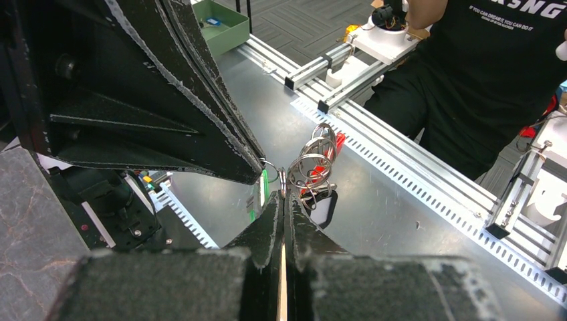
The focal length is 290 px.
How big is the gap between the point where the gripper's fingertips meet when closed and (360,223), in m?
0.409

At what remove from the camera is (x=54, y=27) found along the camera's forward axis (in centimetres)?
7.4

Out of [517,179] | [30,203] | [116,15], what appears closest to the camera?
[116,15]

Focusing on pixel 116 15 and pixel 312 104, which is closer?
pixel 116 15

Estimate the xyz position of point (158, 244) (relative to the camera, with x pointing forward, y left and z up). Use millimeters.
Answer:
(473, 213, -137)

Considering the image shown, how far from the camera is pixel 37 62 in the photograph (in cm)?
7.4

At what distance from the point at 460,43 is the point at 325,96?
14.73 inches

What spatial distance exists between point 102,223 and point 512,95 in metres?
0.965

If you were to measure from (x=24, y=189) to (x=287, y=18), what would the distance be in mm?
2388

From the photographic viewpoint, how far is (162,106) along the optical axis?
99mm

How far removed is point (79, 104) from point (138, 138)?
24 mm

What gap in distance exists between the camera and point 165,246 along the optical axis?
472mm

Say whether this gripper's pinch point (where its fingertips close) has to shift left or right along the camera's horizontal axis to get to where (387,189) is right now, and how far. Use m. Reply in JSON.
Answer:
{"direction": "right", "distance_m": 0.199}

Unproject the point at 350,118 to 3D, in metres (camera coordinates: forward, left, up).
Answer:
(0.681, -0.146, 0.100)

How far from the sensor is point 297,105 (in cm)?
69.5

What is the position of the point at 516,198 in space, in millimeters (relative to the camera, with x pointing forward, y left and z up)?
(551, -440, -72)

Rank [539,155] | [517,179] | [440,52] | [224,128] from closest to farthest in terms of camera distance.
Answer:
[224,128]
[517,179]
[539,155]
[440,52]

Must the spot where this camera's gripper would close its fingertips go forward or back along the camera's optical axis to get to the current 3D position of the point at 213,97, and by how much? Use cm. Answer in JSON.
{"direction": "back", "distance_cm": 4.7}

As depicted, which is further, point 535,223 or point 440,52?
point 440,52

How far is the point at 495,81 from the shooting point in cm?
72.1

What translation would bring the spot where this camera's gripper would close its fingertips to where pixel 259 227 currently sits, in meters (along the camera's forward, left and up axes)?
(-0.054, 0.008, -0.003)

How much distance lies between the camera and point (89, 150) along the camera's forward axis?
0.356ft

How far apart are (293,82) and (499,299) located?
58.3 cm

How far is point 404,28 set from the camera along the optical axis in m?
0.763

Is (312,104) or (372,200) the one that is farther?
(312,104)

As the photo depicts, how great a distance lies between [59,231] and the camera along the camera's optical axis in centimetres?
47.7

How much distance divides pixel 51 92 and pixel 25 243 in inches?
21.30
